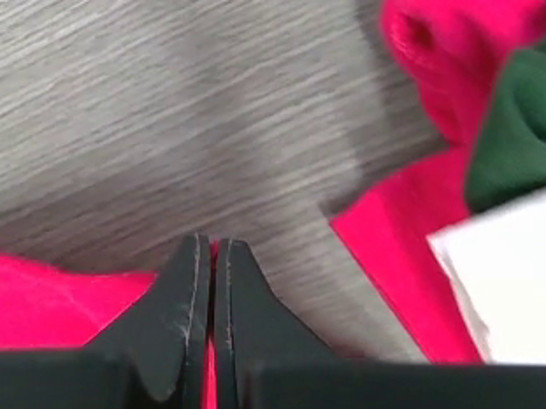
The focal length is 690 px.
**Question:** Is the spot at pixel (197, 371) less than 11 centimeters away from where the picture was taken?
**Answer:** Yes

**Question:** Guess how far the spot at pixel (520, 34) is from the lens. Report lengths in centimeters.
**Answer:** Approximately 13.2 centimeters

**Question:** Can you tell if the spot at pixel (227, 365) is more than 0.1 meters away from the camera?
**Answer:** No

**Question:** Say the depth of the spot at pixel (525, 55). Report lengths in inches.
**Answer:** Approximately 4.6 inches

